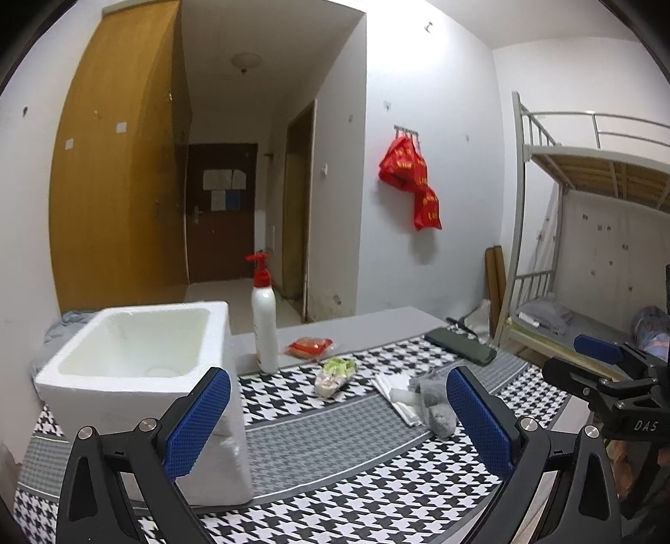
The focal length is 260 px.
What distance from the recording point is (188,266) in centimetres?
344.6

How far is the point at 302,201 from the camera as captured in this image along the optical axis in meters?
2.822

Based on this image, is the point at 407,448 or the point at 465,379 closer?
the point at 465,379

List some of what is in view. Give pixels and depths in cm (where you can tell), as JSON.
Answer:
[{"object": "white pump bottle", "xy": [265, 319], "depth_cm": 39.3}, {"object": "white foam box", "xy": [137, 374]}]

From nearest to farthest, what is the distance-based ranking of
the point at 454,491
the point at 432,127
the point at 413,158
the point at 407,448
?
1. the point at 454,491
2. the point at 407,448
3. the point at 413,158
4. the point at 432,127

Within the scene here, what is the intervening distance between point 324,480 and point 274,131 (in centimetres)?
384.9

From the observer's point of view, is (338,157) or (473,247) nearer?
(338,157)

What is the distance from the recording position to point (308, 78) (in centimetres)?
208.8

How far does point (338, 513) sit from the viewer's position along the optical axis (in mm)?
173

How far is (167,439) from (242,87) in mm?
3498

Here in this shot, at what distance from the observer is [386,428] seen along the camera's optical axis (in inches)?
11.80

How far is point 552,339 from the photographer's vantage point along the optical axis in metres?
1.031

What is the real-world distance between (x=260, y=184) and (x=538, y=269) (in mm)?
3659

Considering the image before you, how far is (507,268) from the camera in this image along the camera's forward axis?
2128 mm

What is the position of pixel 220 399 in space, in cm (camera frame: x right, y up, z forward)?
(-4.8, -5.2, 9.3)

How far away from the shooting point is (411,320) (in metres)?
0.664

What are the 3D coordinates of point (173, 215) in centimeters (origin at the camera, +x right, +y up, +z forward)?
(-170.0, 62.9, 234.7)

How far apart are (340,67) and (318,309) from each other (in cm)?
196.5
